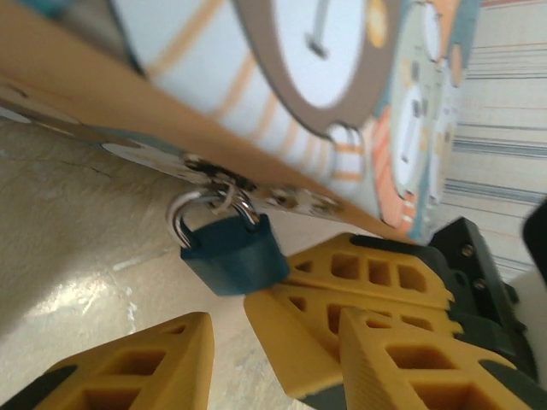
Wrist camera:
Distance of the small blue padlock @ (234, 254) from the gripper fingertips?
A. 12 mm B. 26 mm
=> B. 26 mm
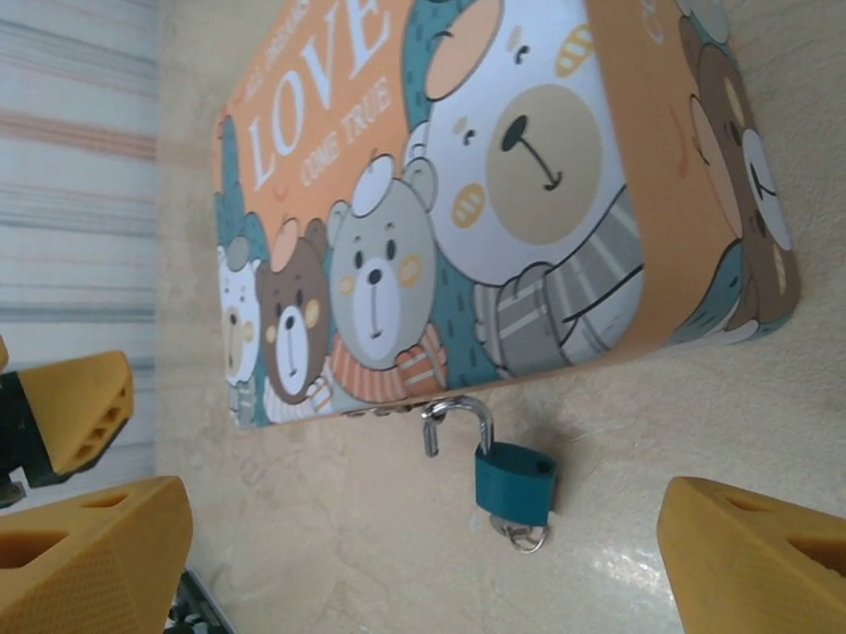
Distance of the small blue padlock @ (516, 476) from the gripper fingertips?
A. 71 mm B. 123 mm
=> A. 71 mm
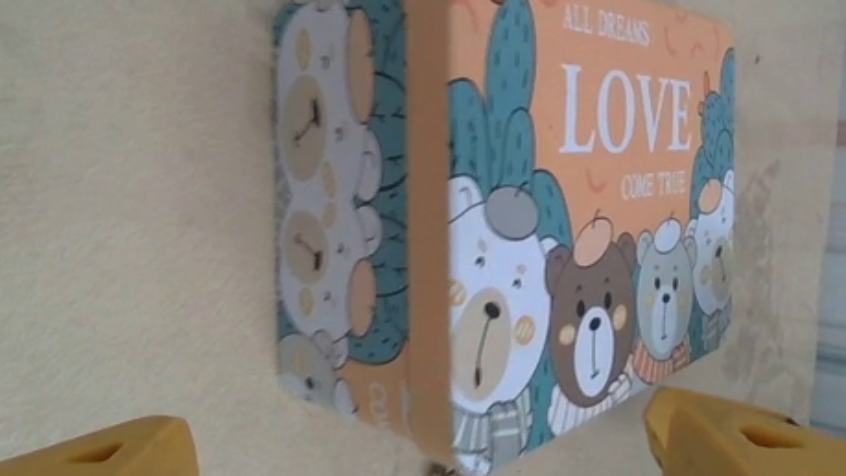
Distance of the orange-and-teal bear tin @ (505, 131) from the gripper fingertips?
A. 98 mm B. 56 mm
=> A. 98 mm
